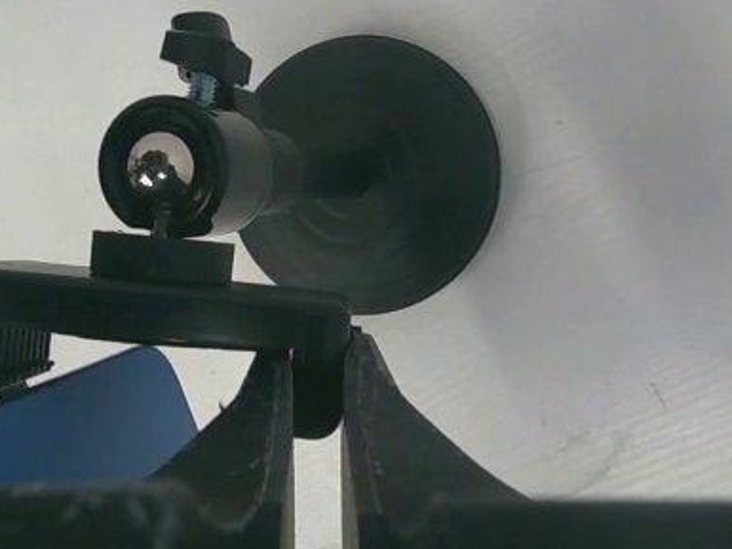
**Tell me the distance from the viewpoint to the spot at (392,130). (Unit: cm)**
~30.0 cm

**depth from camera for the spot at (512,82)
(Unit: cm)**
~29.4 cm

**the depth at the spot at (434,405) in cm?**
~31.0 cm

**Depth of the spot at (613,483) from the viewer in cm?**
~29.1 cm

